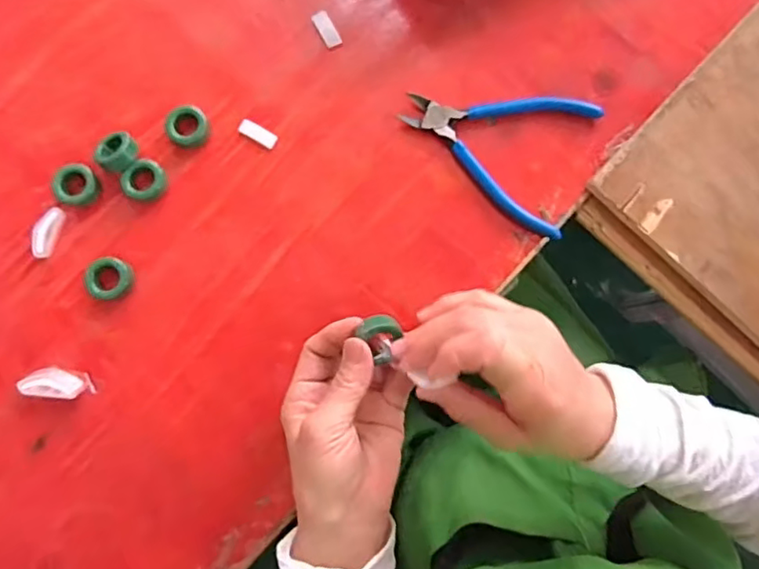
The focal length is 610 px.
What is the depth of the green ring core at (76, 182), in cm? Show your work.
Opposite edges: (51, 185), (100, 185)
Real span parallel to the image plane ≈ 3.7 cm
Apparent span = 100 − 51 = 49 px
Distance = focal length × real span ÷ apparent span = 610 × 3.7 ÷ 49 = 46.1 cm
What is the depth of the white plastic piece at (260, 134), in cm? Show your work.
Opposite edges: (240, 123), (275, 145)
Real span parallel to the image plane ≈ 3.2 cm
Apparent span = √((275 − 240)² + (145 − 123)²) = 41 px
Distance = focal length × real span ÷ apparent span = 610 × 3.2 ÷ 41 = 47.6 cm
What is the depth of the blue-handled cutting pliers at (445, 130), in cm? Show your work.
Opposite edges: (399, 117), (601, 117)
Real span parallel to the image plane ≈ 15.6 cm
Apparent span = 601 − 399 = 202 px
Distance = focal length × real span ÷ apparent span = 610 × 15.6 ÷ 202 = 47.1 cm
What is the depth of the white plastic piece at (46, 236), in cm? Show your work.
Opposite edges: (55, 206), (35, 259)
Real span parallel to the image plane ≈ 4.1 cm
Apparent span = √((55 − 35)² + (259 − 206)²) = 57 px
Distance = focal length × real span ÷ apparent span = 610 × 4.1 ÷ 57 = 43.9 cm
